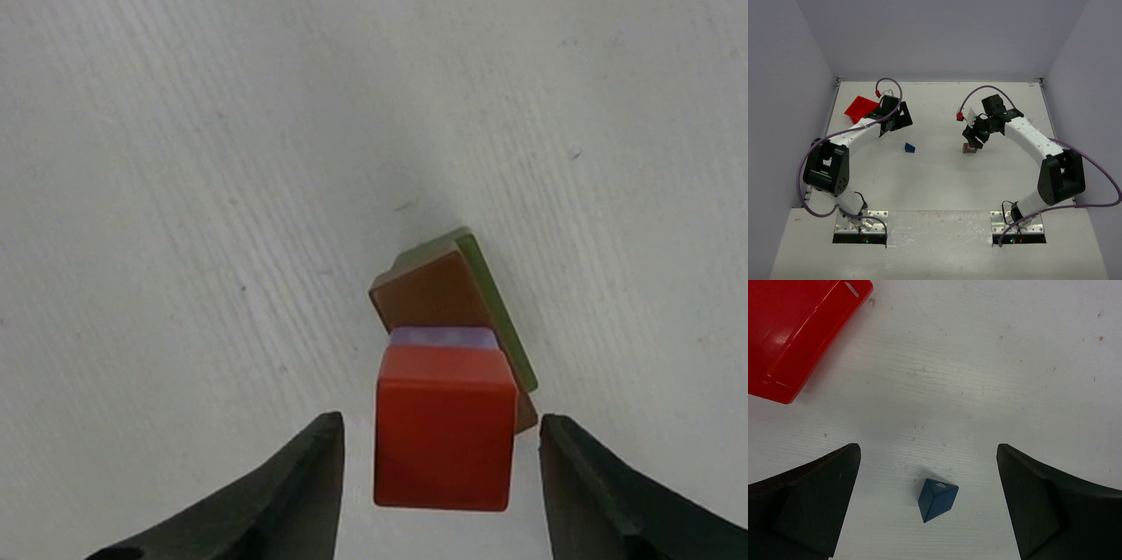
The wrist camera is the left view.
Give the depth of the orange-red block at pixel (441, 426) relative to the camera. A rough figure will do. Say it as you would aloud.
fourteen centimetres
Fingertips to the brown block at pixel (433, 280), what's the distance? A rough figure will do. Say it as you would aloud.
six centimetres
